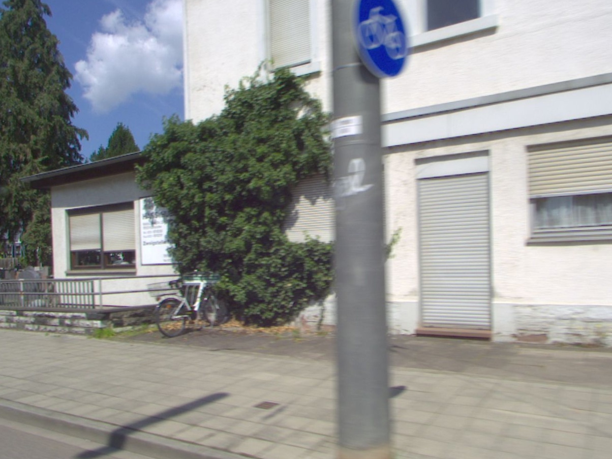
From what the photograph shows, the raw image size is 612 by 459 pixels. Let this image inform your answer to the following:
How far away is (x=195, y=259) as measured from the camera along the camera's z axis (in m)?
10.1

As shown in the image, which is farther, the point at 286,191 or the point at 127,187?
the point at 127,187

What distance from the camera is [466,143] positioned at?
25.1 ft

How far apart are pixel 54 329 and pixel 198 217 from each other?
3.60 meters

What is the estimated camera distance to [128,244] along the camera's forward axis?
1183 centimetres

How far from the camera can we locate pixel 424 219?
8.03 m

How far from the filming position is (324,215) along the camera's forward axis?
901cm

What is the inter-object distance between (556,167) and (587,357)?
253 cm

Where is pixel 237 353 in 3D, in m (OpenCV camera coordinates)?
(-1.01, 1.77, 7.34)

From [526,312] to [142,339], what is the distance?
20.6 feet

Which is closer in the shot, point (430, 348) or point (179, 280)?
point (430, 348)

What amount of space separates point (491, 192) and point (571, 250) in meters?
1.36

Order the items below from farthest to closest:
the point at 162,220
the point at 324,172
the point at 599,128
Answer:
1. the point at 162,220
2. the point at 324,172
3. the point at 599,128

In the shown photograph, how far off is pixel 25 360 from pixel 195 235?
371 cm

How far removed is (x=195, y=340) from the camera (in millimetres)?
8397

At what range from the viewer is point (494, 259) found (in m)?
7.38

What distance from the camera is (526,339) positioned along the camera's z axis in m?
7.04

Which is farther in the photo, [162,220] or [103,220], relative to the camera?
[103,220]

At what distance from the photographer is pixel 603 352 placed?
6.32 meters

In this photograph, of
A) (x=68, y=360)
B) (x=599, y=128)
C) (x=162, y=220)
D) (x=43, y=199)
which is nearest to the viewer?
(x=599, y=128)

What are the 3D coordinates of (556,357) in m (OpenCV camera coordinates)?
(3.21, 1.57, 6.26)

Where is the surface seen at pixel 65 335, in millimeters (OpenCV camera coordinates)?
(-4553, 1930, 9403)

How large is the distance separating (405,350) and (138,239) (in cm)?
710
